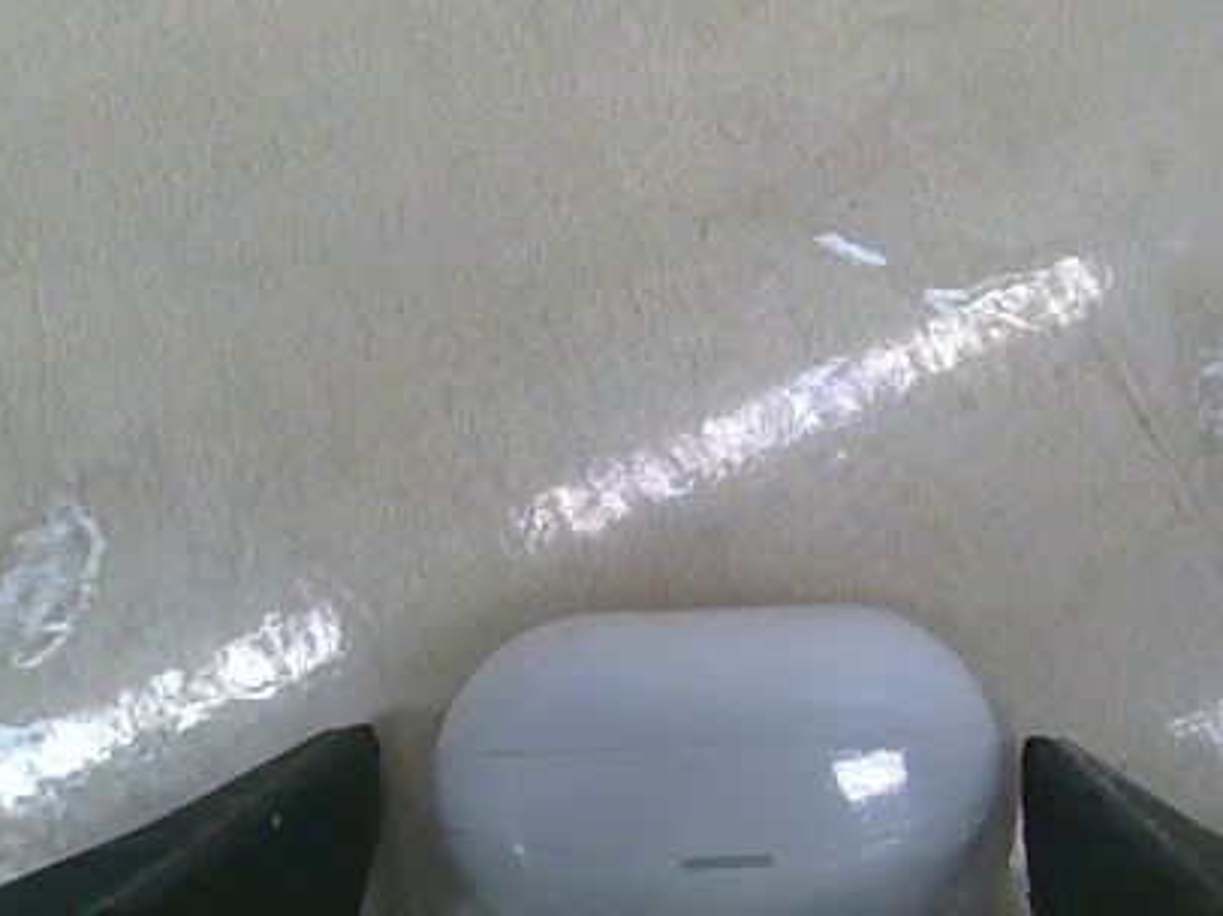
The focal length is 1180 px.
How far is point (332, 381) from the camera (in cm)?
15.1
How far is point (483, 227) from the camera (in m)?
0.15
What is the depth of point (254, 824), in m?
0.11
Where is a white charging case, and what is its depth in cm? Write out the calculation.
Pixel: (703, 772)
Edge pixels: (434, 789), (997, 764)
Span in the image = √((997 - 434)² + (789 - 764)²) = 564 px
Physical span ≈ 6.6 cm
Distance from the camera = focal length · physical span / span in the image = 1180 · 6.6 / 564 = 13.8 cm
